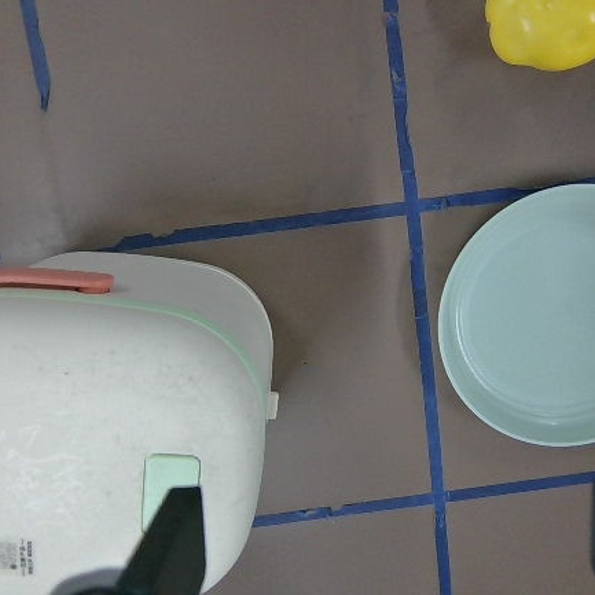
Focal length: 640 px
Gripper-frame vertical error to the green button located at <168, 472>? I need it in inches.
down 2.1 inches
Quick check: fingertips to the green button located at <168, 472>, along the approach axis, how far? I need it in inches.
5.4 inches
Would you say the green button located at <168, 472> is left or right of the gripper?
left
